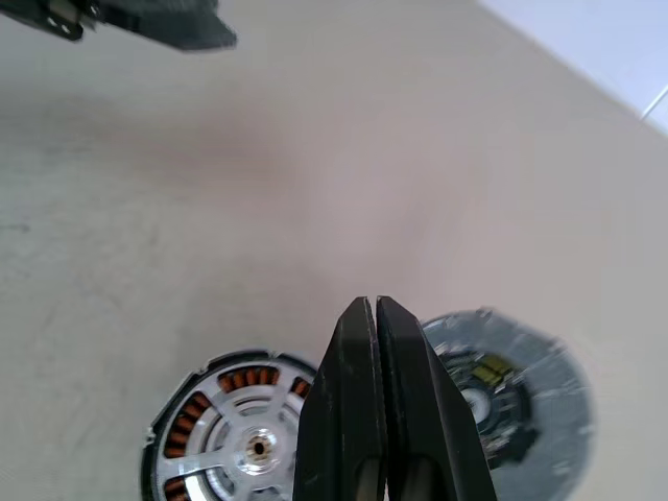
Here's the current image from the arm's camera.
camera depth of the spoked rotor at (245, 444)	17.5 centimeters
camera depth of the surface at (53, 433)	18.5 centimeters
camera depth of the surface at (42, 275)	22.8 centimeters
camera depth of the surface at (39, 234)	24.3 centimeters
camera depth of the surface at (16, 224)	24.3 centimeters
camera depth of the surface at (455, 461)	6.0 centimeters
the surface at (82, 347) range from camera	21.0 centimeters
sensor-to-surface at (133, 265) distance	24.4 centimeters
